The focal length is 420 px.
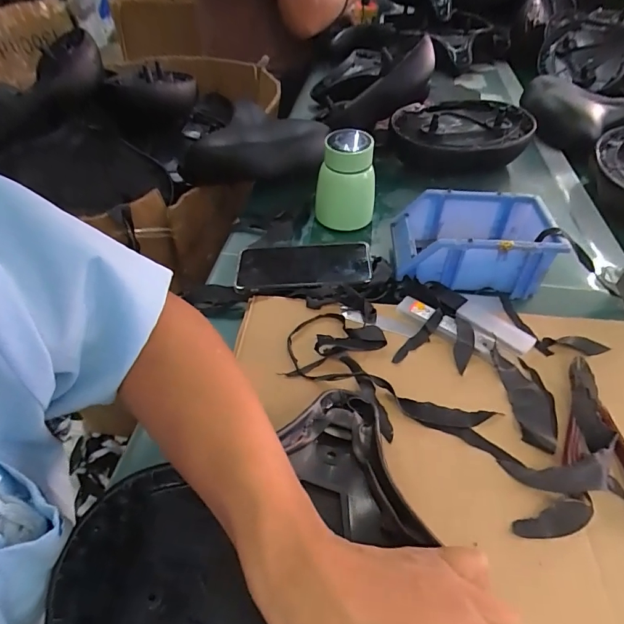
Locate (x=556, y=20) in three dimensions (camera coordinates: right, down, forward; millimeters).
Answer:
(759, -907, 1318)

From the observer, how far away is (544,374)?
16.31 inches

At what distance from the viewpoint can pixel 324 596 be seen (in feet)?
0.573

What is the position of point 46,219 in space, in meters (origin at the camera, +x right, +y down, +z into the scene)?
(-0.140, -0.048, 0.223)

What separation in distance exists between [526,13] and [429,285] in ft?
4.023

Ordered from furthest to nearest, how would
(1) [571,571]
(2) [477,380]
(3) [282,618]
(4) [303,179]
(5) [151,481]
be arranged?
(4) [303,179] > (2) [477,380] > (1) [571,571] > (5) [151,481] > (3) [282,618]

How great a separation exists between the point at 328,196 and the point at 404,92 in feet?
1.075

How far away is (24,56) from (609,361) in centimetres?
208.8

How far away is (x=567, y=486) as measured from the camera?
0.323 meters

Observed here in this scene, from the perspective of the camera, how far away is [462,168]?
73.0 centimetres

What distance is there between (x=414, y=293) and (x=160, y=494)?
338 mm

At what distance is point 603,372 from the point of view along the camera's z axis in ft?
1.363

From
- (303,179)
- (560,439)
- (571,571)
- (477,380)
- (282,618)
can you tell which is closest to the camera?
(282,618)

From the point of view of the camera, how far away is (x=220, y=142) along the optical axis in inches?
25.78

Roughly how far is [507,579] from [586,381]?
0.199m

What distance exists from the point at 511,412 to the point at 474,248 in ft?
0.593

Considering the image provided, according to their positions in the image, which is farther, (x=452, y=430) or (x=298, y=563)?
(x=452, y=430)

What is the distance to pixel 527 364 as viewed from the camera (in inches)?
16.78

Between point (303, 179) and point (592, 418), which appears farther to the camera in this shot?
point (303, 179)

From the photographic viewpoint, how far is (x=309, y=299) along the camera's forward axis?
48.1 centimetres

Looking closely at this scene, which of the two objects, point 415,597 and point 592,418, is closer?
point 415,597

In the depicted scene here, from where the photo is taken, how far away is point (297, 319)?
1.532 ft

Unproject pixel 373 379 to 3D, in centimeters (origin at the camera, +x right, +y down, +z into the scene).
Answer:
(5.8, 6.3, 39.7)
